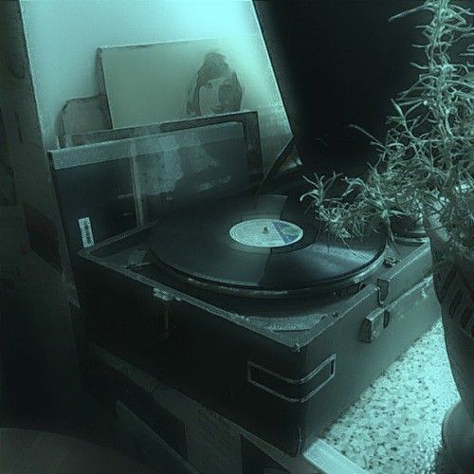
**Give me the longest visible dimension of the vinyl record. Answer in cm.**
About 29.0 centimeters.

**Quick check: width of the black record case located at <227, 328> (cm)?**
I'd put it at 43.0 centimeters.

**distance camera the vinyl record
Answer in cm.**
It's about 112.6 centimeters away.

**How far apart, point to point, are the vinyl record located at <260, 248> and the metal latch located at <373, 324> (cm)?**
18.9 centimeters

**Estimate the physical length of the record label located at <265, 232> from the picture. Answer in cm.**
Roughly 9.9 centimeters at its longest.

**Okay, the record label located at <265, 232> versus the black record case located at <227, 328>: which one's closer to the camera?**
The black record case is closer to the camera.

